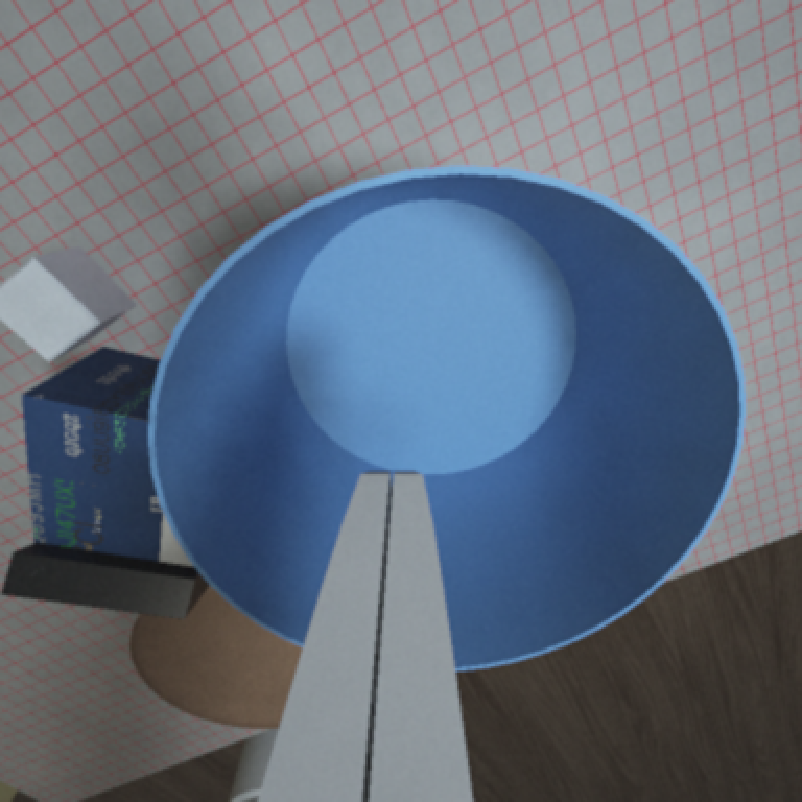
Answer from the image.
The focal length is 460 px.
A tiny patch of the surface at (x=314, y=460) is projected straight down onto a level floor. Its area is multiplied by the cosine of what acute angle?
Approx. 79°.
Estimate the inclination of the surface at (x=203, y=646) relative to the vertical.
Approx. 90°.
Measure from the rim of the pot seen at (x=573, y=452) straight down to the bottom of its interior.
Approx. 13.7cm.
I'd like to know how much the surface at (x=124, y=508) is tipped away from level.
Approx. 0°.
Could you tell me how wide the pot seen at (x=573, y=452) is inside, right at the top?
Approx. 20.9cm.
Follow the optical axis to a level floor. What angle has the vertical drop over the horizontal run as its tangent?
Approx. 64°.
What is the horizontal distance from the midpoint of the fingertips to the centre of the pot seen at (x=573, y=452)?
Approx. 4.0cm.
